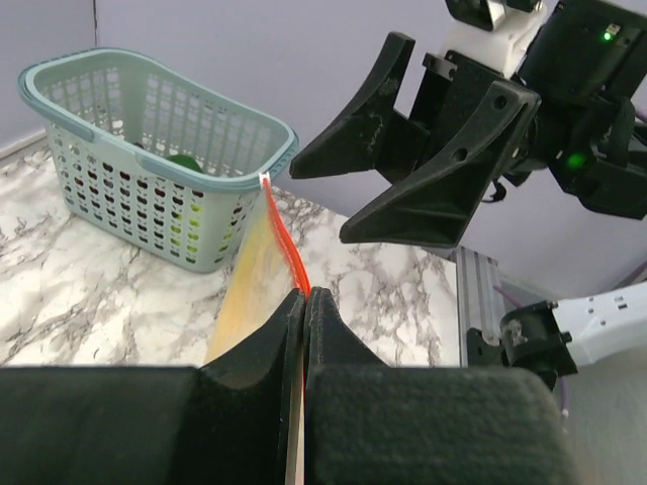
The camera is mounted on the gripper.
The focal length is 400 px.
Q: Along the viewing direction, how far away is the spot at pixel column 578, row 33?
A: about 0.25 meters
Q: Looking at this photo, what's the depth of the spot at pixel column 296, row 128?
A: about 0.70 meters
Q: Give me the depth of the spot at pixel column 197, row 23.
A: about 0.63 meters
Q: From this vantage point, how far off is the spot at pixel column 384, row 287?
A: about 0.63 meters
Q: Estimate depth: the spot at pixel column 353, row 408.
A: about 0.03 meters
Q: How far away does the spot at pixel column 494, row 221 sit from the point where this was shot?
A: about 0.73 meters
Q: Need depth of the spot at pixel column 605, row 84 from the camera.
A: about 0.27 meters
